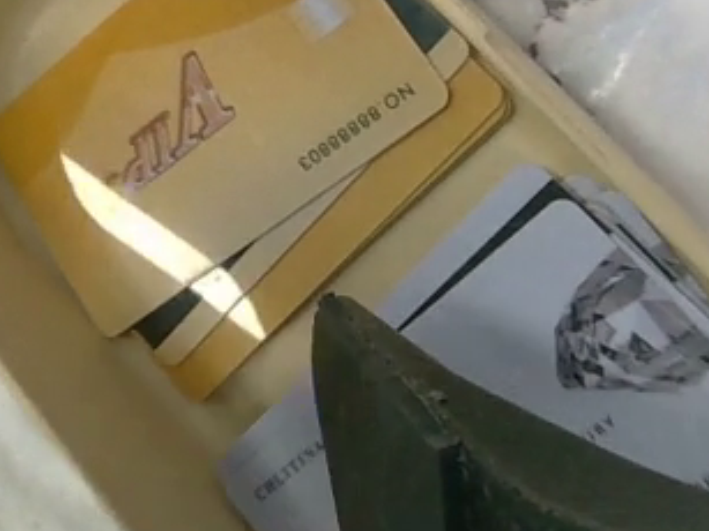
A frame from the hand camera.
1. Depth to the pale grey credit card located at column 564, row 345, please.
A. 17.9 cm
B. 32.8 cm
A
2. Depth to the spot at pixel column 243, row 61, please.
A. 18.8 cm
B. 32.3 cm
A
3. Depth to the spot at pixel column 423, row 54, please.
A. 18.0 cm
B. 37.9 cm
A
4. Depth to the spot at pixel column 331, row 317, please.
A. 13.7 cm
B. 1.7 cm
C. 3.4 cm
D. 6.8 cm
A
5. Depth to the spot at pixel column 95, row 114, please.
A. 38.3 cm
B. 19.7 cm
B
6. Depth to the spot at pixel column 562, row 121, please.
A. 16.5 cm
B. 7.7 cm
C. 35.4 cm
A
